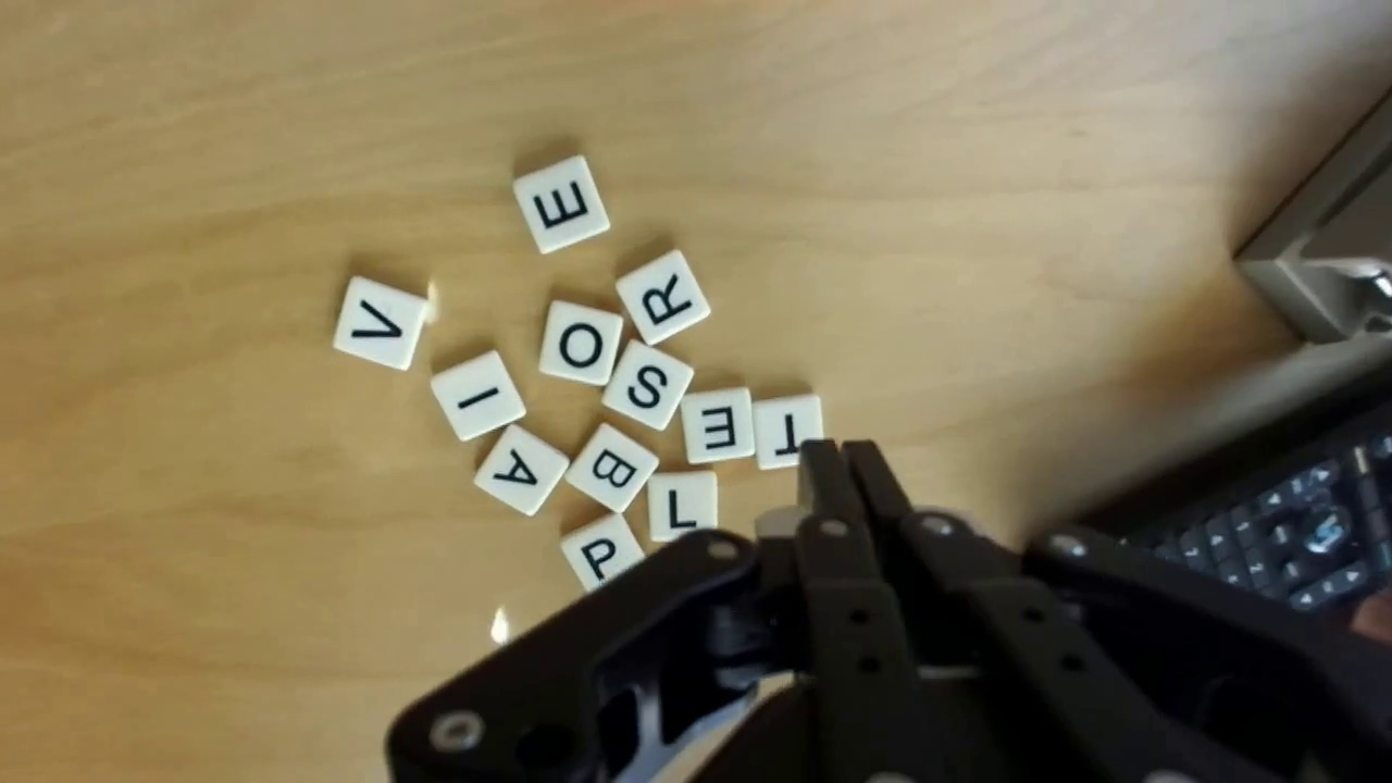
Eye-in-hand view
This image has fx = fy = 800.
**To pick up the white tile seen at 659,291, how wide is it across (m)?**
0.019

